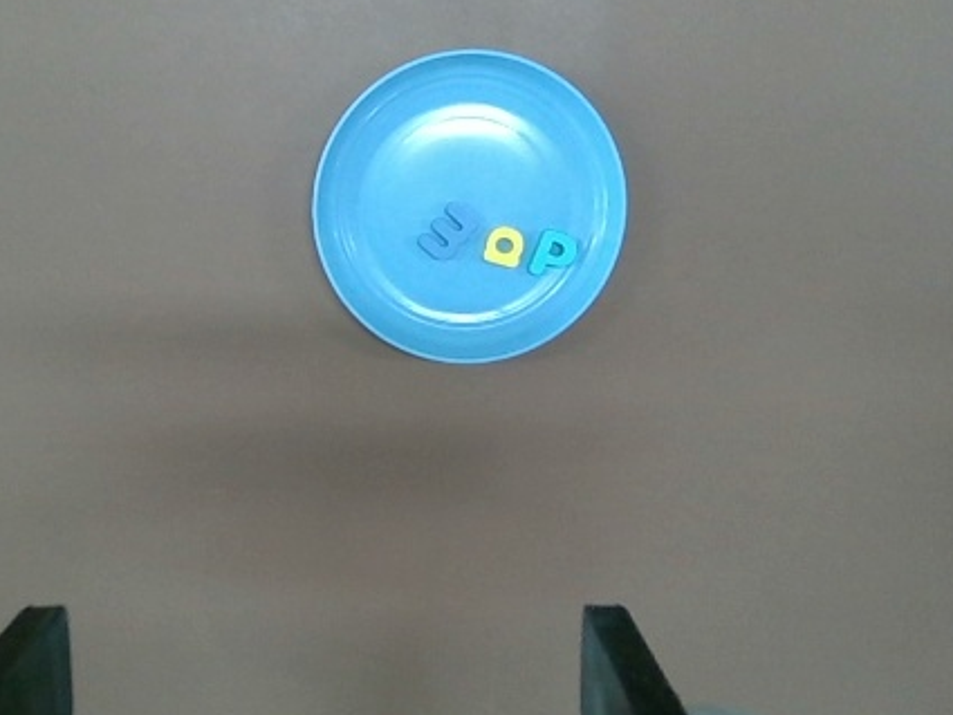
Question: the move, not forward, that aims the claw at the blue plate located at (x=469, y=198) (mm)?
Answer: 65 to the right, then 90 up

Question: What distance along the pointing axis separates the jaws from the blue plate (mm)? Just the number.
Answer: 409

